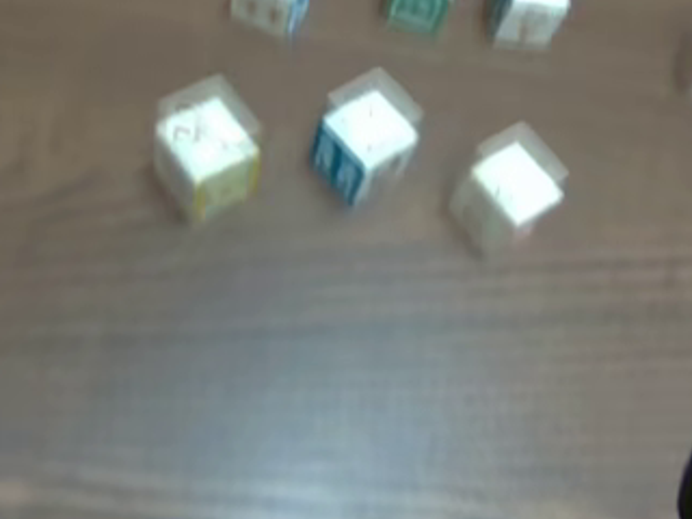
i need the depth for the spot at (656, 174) It's roughly 13.9 inches from the lens.
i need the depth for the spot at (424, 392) It's roughly 10.7 inches from the lens.
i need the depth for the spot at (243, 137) It's roughly 10.6 inches from the lens.
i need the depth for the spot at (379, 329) It's roughly 11.0 inches from the lens.
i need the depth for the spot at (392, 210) It's roughly 12.1 inches from the lens.
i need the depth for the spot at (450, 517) It's roughly 9.9 inches from the lens.
